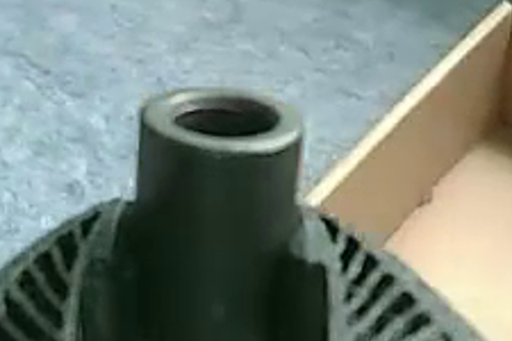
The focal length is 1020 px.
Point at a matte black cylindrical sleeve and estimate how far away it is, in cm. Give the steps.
Pixel: (210, 223)
Endpoints: (128, 243), (274, 267)
Span in the image = √((274 - 128)² + (267 - 243)²) = 148 px
Physical span ≈ 1.7 cm
Distance from the camera = focal length · physical span / span in the image = 1020 · 1.7 / 148 = 11.7 cm
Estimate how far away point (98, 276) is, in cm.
11.0
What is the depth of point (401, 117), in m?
0.30
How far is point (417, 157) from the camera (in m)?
0.33
